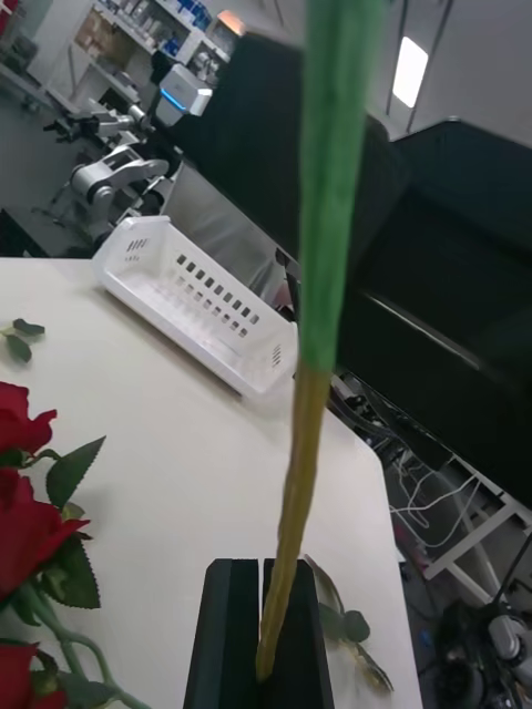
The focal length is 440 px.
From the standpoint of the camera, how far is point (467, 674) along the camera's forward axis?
68.34 inches

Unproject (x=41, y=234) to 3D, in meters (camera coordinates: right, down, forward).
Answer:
(-1.082, -0.590, 2.106)

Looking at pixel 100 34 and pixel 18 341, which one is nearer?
pixel 18 341

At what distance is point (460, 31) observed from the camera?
11.485 ft

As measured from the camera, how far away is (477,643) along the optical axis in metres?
1.933

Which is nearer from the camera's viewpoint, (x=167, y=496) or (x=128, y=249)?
(x=167, y=496)

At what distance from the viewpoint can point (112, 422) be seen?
0.466 m

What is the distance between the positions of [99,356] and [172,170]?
1917 mm

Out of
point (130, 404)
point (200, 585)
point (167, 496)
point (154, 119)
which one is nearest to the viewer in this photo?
point (200, 585)

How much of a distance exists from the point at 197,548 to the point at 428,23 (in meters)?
4.621

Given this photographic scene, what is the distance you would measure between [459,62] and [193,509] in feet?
15.381

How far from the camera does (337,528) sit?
627mm

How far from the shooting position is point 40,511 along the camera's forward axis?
24.5 cm

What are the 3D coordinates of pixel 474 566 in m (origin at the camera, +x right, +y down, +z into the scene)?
(1.408, 1.414, 2.867)

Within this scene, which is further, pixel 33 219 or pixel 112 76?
pixel 112 76

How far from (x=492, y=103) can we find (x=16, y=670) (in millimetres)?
5053

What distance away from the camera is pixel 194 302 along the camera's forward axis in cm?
92.8

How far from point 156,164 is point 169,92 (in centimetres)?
32.1

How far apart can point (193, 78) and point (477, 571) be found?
3314mm

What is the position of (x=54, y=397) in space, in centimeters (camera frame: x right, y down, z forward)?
(-20.9, 4.3, 43.4)

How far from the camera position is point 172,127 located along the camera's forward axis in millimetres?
2072

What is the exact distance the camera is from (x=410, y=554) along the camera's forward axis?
2636mm

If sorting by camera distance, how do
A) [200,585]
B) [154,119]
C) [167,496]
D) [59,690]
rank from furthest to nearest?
[154,119]
[167,496]
[200,585]
[59,690]
